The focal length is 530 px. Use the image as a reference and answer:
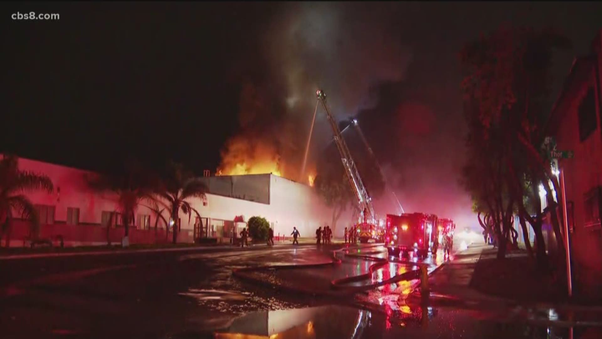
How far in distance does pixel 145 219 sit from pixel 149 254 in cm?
1112

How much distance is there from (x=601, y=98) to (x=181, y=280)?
41.4ft

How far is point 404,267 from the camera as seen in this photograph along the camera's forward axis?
22.2m

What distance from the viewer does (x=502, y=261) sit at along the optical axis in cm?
2441

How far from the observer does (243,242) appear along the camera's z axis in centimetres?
4059

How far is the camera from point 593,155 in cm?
1602

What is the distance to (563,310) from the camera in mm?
11047

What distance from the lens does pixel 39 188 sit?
30.4 meters

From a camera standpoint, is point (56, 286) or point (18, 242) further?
point (18, 242)

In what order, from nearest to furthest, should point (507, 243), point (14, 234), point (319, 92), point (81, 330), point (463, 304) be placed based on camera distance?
point (81, 330)
point (463, 304)
point (14, 234)
point (507, 243)
point (319, 92)

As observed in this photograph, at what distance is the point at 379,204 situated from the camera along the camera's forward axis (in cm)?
7700

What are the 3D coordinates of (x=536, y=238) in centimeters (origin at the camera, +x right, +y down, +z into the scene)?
(846, 248, 1886)

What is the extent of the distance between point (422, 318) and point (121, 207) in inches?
1119

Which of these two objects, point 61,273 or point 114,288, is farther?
point 61,273

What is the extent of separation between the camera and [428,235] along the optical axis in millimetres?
30562

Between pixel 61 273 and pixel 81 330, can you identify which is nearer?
pixel 81 330

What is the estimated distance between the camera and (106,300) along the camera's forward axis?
450 inches

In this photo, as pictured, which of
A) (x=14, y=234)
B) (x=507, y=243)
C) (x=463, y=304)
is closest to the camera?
(x=463, y=304)

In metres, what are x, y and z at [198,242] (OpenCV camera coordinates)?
(-8.35, 5.96, 42.97)

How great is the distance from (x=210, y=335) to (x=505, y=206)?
36690 mm

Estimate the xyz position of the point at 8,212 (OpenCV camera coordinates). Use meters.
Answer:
(-14.32, 2.13, 25.72)

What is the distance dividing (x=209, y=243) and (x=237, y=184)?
59.1ft

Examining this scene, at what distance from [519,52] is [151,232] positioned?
31046mm
